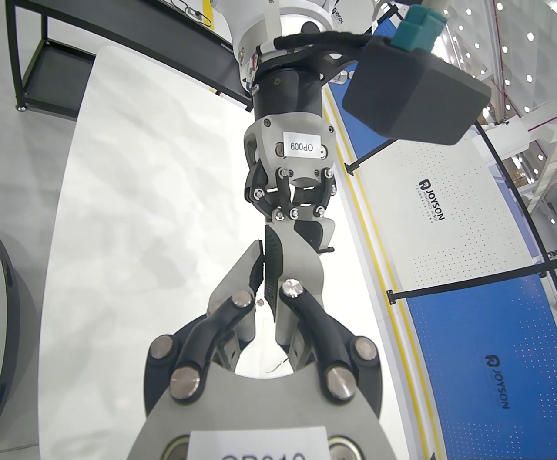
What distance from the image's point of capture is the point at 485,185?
108.3 centimetres

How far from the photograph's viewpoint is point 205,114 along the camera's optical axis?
0.380m

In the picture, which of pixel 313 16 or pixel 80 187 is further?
pixel 80 187

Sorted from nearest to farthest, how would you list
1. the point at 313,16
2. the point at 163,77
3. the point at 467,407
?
the point at 313,16, the point at 163,77, the point at 467,407

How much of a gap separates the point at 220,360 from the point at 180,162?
1.006 feet

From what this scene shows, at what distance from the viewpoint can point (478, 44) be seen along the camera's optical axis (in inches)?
137.16

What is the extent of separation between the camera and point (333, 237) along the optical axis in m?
0.505

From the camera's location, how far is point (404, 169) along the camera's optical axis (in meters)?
1.386

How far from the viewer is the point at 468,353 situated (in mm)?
1521

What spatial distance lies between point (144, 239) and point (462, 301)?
2222 mm

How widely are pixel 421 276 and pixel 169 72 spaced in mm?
1645

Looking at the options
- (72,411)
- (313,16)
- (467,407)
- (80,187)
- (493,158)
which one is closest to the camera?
(313,16)

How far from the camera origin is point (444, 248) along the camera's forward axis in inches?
48.46

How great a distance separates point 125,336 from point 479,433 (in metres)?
2.449

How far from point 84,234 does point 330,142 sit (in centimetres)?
25.4

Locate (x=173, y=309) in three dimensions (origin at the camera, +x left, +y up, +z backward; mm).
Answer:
(105, -87, -237)

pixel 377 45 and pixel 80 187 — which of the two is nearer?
pixel 377 45

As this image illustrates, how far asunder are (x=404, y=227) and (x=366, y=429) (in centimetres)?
161.2

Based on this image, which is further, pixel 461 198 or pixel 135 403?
pixel 461 198

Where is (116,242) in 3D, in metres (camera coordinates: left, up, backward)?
(0.163, -0.012, -0.228)

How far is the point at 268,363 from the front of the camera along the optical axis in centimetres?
28.7

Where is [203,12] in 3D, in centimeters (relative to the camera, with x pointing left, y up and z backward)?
(45.9, 158.1, -140.2)

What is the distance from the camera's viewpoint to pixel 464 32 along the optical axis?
3588mm
